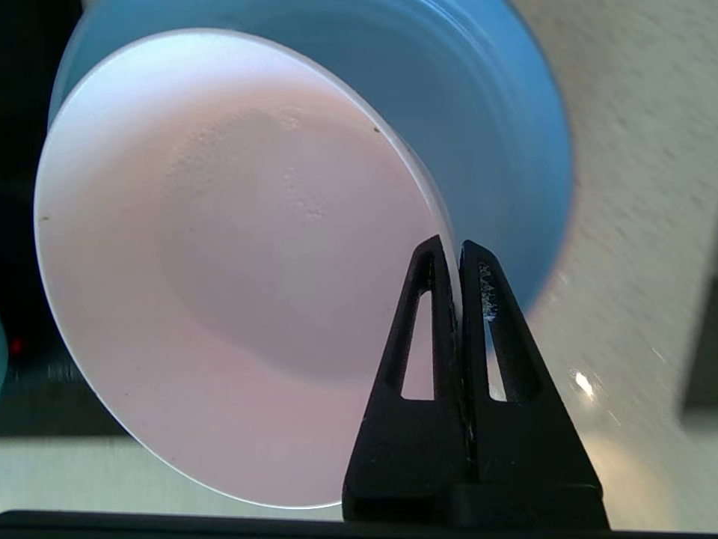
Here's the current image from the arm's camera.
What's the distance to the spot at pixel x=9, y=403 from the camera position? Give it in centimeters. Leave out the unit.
26.5
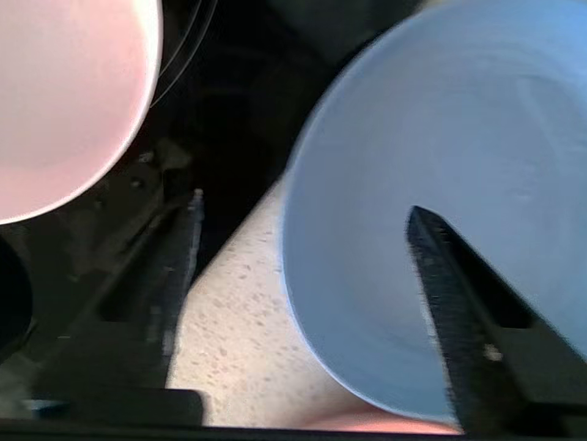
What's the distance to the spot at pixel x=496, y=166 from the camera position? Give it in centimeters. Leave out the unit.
21.5
